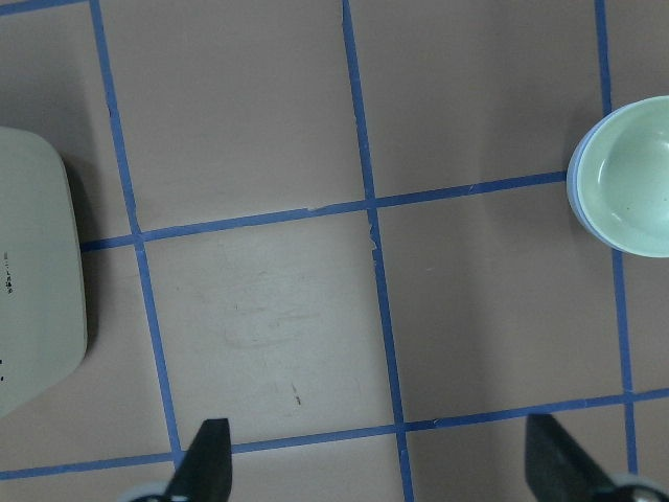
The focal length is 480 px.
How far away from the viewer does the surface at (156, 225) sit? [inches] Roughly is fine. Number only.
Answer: 19
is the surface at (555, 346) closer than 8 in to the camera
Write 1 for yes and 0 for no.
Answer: 0
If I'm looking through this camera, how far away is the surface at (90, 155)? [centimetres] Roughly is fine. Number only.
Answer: 49
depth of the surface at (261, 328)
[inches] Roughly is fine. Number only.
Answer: 20
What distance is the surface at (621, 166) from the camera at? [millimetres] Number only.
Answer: 478
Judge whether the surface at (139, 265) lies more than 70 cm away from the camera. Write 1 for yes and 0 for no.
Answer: 0
